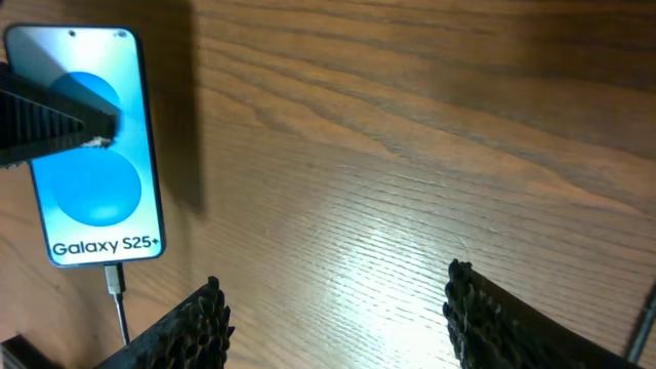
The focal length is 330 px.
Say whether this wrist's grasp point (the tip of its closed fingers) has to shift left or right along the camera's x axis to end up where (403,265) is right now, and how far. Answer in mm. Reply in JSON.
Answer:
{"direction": "right", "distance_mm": 46}

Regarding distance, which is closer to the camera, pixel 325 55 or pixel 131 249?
pixel 325 55

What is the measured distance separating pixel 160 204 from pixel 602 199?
0.830 ft

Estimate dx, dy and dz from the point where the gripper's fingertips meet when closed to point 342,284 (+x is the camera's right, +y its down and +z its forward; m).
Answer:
(0.012, 0.031, 0.120)

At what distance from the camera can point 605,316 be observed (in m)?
0.152

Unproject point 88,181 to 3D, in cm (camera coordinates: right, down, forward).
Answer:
(-15.6, -0.1, 21.8)

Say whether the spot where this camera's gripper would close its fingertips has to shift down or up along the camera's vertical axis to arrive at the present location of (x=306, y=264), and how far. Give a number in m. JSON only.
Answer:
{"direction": "down", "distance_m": 0.021}

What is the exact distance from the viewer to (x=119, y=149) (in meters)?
0.219

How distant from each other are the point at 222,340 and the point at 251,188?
0.155m

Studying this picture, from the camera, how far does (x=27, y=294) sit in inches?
17.75

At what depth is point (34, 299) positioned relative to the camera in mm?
443

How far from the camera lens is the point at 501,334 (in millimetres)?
64

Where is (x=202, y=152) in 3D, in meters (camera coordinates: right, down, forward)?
(-0.093, -0.023, 0.254)

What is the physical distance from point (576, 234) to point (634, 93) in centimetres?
6.4

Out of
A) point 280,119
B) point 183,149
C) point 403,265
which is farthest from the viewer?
point 183,149

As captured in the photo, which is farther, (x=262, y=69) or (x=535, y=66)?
(x=262, y=69)

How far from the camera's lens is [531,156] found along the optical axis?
156mm

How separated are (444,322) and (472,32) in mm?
154

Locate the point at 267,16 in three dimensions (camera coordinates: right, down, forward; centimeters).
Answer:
(-3.7, -10.5, 21.0)

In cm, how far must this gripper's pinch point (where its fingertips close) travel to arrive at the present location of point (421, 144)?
11.3

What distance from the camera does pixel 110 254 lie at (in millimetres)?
228

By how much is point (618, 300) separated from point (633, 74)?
0.099 meters

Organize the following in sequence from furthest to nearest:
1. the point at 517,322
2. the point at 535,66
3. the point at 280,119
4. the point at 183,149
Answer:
the point at 183,149 > the point at 280,119 > the point at 535,66 > the point at 517,322

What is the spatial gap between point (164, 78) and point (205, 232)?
12.6cm

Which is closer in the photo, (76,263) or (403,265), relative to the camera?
(403,265)

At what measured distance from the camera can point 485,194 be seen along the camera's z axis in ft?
0.549

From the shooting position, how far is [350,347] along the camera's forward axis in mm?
220
